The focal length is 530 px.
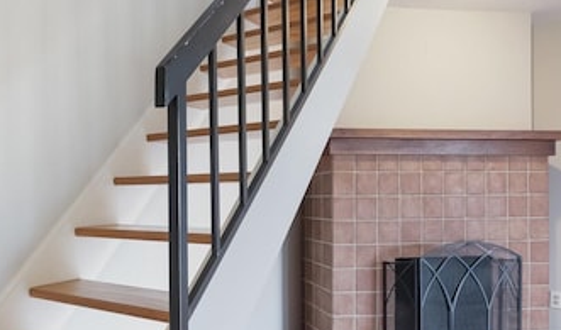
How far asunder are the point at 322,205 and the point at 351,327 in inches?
29.7

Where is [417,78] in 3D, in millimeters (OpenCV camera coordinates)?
(889, -563, 3791)

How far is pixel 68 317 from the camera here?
192 centimetres

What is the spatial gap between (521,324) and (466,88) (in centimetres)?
156

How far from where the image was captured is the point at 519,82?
3.94 meters

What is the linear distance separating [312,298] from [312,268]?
0.20m

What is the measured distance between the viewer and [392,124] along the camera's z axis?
12.2 ft

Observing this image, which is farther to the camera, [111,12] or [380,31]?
[380,31]

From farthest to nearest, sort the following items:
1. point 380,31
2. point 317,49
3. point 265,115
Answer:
point 380,31 → point 317,49 → point 265,115

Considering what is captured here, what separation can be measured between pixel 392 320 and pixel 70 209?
2093 millimetres

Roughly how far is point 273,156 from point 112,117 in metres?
0.89

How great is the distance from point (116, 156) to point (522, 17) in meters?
3.00

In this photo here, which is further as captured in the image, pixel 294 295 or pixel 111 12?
pixel 294 295

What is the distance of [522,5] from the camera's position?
3783 millimetres

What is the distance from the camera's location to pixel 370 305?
3255 millimetres

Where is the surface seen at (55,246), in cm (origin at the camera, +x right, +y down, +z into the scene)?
(-87, 31, 190)

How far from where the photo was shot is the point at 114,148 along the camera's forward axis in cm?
226

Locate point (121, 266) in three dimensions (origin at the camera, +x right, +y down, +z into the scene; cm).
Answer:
(-67, 43, 211)

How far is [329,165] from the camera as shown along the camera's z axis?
10.8 ft

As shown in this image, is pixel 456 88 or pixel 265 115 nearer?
pixel 265 115

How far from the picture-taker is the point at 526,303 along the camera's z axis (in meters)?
3.56

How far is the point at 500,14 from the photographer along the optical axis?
392cm

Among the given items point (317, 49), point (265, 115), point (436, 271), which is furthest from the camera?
point (436, 271)
